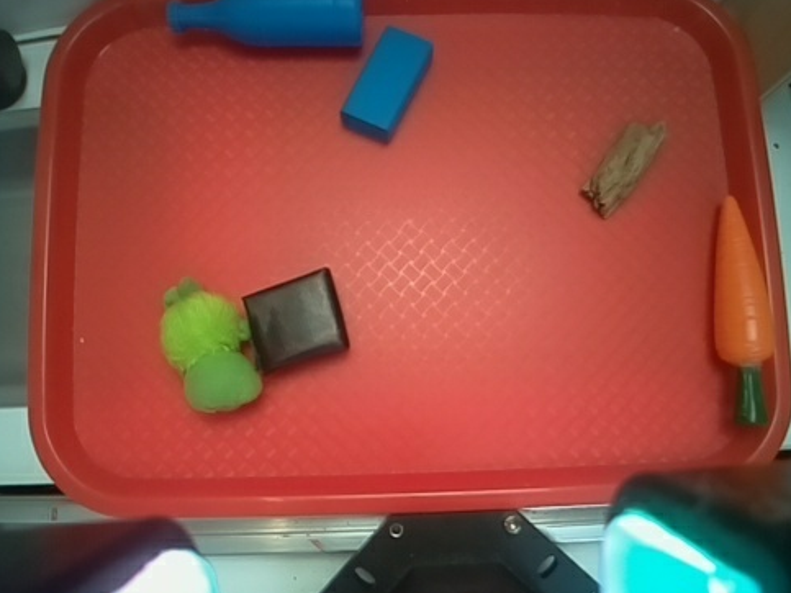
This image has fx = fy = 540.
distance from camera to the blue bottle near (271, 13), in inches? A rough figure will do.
~12 in.
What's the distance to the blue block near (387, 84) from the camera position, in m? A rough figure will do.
~0.31 m.
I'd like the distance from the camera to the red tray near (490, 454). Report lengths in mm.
~304 mm.
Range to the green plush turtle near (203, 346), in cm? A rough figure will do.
~28 cm.
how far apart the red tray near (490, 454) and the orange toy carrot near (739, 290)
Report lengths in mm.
~167 mm.
